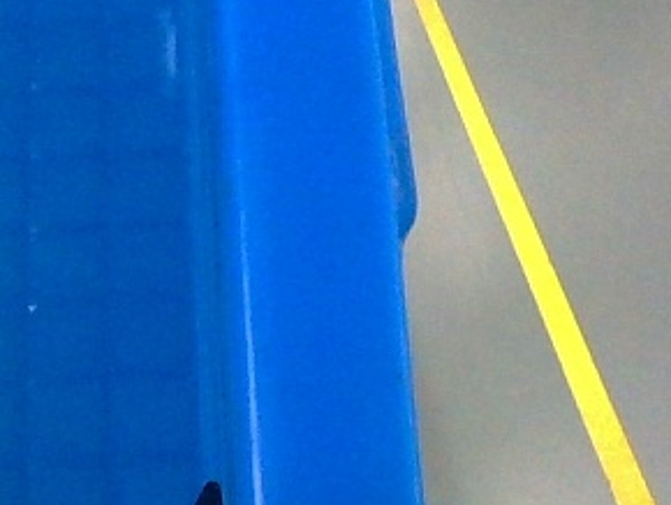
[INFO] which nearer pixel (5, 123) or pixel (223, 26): pixel (223, 26)
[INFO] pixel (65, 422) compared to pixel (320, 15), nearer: pixel (320, 15)
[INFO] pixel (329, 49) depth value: 8.6 centimetres
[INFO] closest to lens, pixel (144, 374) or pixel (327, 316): pixel (327, 316)
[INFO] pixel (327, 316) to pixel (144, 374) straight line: 16.2 centimetres
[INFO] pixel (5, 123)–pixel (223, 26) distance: 18.1 centimetres
